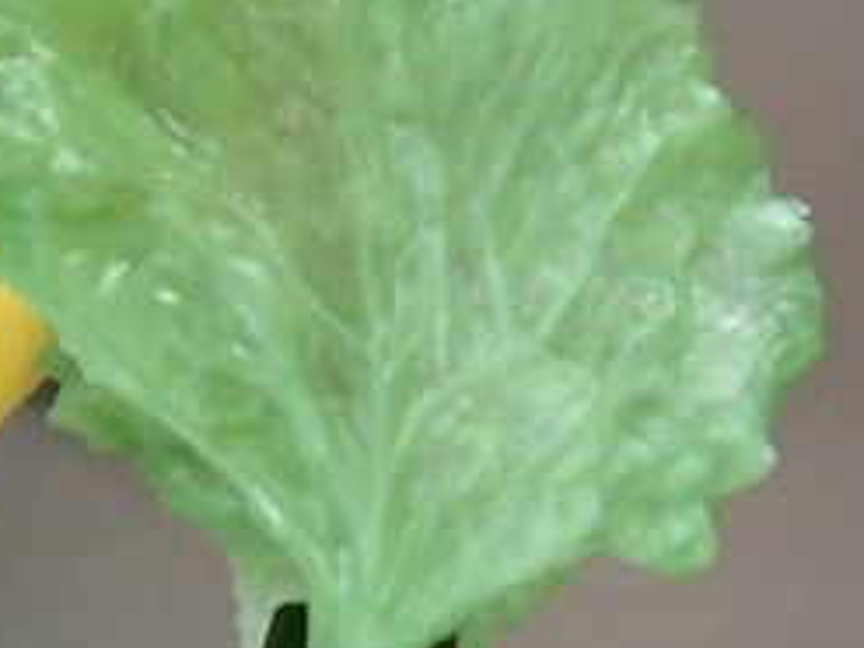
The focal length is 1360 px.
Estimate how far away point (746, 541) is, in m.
0.312
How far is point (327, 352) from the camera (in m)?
0.151
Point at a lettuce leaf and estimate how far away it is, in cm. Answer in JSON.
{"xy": [393, 225], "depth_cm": 15.0}
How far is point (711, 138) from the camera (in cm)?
15.5
